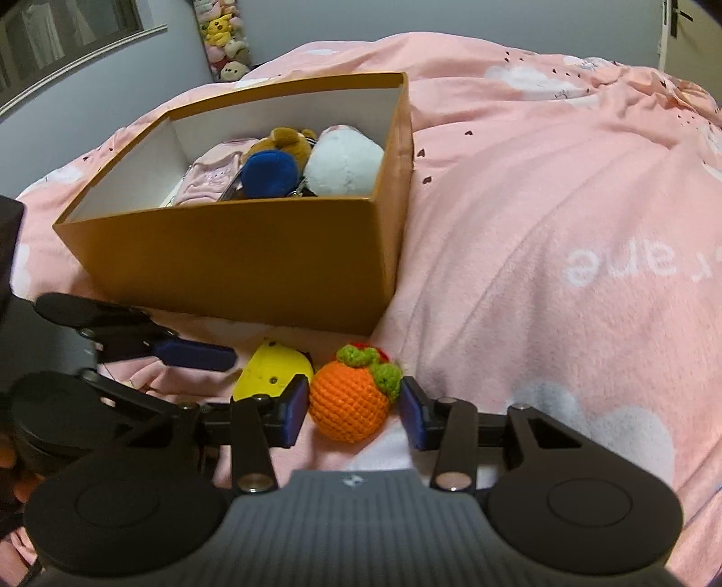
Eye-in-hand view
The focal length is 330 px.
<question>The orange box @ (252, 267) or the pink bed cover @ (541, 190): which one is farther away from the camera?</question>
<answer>the orange box</answer>
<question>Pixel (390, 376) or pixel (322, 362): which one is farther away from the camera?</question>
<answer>pixel (322, 362)</answer>
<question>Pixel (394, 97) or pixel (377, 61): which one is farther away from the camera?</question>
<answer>pixel (377, 61)</answer>
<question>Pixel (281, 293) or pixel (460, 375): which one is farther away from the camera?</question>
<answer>pixel (281, 293)</answer>
